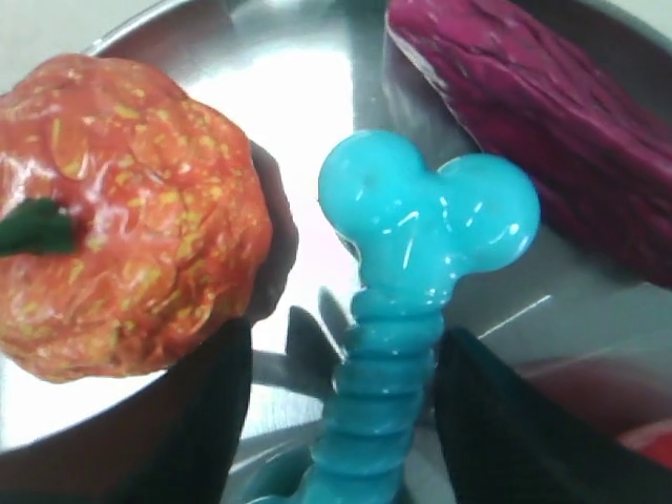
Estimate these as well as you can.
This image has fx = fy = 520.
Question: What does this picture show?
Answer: Two dark gripper fingers are positioned around a bright blue bone-shaped toy on a shiny metal surface, with a bumpy orange-red object and a purple object nearby.

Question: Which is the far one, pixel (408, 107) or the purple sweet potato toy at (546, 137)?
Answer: pixel (408, 107)

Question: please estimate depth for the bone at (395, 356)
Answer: 12.6cm

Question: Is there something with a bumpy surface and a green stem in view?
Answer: Yes, a bumpy orange-red object with a green stem is on the left.

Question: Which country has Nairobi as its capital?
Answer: Kenya

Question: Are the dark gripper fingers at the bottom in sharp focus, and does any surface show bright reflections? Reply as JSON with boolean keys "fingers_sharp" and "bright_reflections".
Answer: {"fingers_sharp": false, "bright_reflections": true}

